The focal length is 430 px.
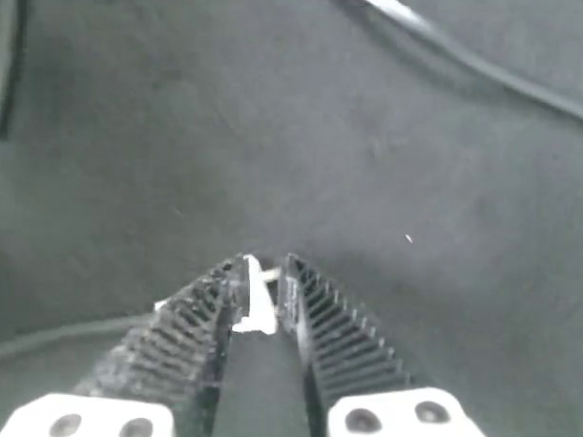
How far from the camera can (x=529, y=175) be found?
0.152 metres

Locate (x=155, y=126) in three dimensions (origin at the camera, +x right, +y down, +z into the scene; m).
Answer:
(-0.045, -0.030, 0.142)

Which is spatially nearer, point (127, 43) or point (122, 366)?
point (122, 366)

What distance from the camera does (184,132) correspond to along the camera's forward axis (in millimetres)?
143

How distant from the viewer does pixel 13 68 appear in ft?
0.448

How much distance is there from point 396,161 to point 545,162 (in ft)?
0.170

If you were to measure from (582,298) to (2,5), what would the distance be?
0.220 metres

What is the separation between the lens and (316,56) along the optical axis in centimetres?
14.2

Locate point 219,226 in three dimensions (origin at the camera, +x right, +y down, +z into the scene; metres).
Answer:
(-0.025, 0.003, 0.148)

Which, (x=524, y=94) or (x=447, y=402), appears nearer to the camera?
(x=447, y=402)

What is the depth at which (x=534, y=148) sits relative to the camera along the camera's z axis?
151mm

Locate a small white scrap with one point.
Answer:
[256,301]

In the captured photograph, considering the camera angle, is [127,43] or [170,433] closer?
[170,433]

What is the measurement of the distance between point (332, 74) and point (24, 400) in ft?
0.514

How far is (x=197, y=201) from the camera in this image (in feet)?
0.480

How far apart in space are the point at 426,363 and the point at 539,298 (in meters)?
0.047

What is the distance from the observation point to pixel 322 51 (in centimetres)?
14.1

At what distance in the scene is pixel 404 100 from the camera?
0.477 feet
